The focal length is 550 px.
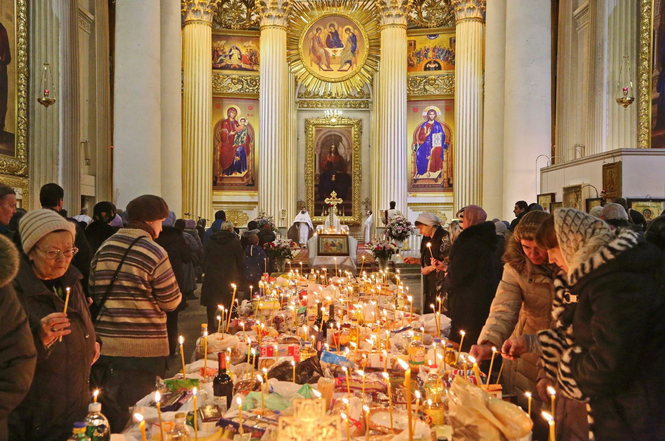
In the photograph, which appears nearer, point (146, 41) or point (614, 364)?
point (614, 364)

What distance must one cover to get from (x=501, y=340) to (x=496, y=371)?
685 millimetres

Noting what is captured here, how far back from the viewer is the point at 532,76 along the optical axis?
38.5ft

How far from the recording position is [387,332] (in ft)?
12.3

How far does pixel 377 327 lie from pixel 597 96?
8.56 metres

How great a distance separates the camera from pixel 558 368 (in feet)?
7.30

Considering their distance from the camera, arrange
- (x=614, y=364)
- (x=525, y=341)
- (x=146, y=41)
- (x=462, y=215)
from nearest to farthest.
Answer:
1. (x=614, y=364)
2. (x=525, y=341)
3. (x=462, y=215)
4. (x=146, y=41)

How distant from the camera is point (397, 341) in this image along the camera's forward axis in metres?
3.82

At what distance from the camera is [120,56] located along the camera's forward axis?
36.6 feet

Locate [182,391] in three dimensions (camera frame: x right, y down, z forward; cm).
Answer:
(-76, 87, 280)

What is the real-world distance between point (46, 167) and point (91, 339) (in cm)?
875

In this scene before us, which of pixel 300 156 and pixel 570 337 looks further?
pixel 300 156

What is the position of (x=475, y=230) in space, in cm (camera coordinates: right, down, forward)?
(113, 8, 435)

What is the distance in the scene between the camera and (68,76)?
1074cm

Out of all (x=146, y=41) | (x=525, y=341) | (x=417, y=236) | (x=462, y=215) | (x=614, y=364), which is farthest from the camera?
(x=417, y=236)

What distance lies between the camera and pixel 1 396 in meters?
1.79

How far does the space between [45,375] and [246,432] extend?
912mm

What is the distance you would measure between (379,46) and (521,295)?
756 inches

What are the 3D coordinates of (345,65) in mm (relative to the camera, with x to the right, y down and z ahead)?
(509, -5955, 21156)

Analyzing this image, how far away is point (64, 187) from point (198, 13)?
33.2 feet

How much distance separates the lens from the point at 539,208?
23.0ft

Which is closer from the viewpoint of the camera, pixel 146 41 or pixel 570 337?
pixel 570 337

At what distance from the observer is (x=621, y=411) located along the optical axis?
1926 mm
